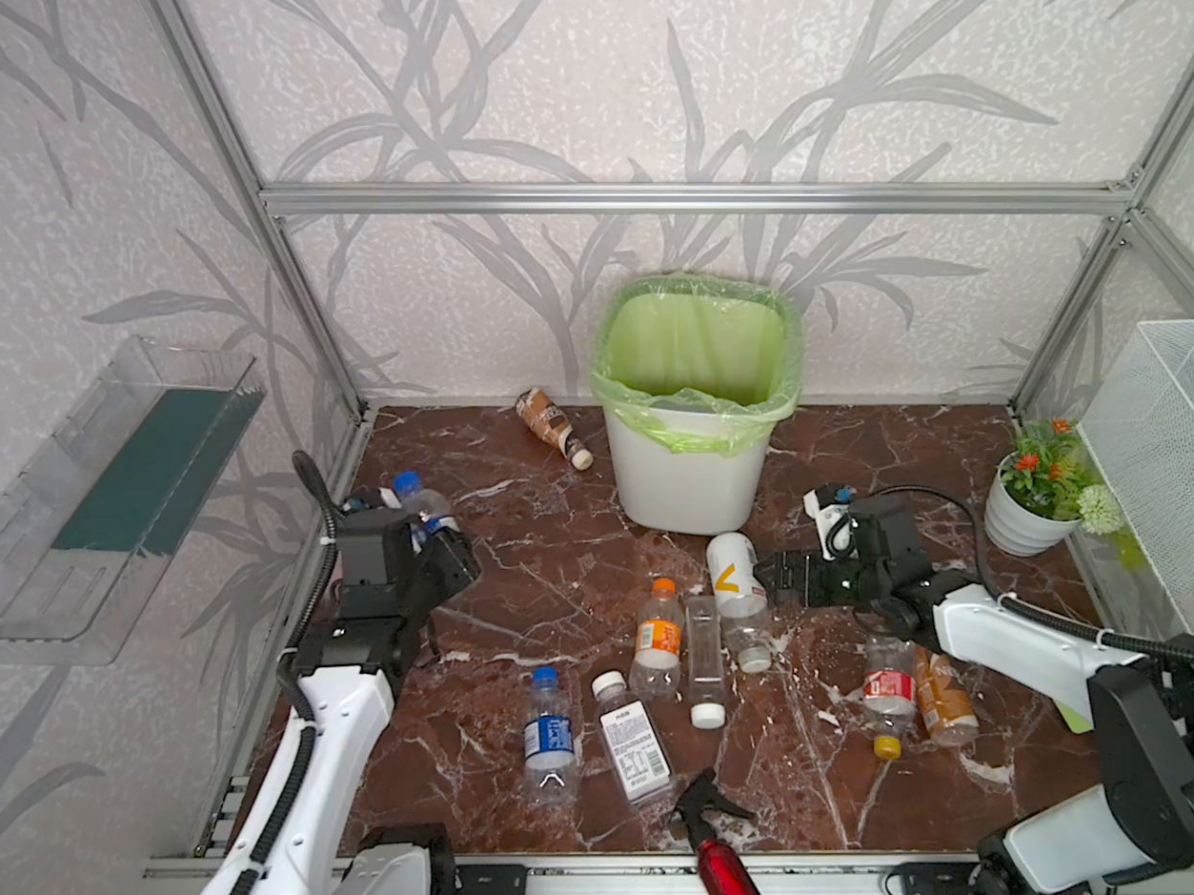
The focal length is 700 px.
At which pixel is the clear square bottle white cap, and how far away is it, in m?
(705, 670), 0.862 m
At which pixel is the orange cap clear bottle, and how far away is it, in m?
(657, 675), 0.858 m
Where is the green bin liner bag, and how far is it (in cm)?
(705, 365), 106.3 cm
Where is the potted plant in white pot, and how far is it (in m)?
(1047, 487), 0.941 m
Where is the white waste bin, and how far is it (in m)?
(661, 485), 0.975 m
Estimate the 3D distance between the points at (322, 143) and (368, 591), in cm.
65.4
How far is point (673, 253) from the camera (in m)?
1.065
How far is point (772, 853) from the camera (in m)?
0.786
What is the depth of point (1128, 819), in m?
0.478
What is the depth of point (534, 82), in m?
0.874
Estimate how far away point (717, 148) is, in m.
0.946
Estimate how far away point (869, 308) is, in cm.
114.9
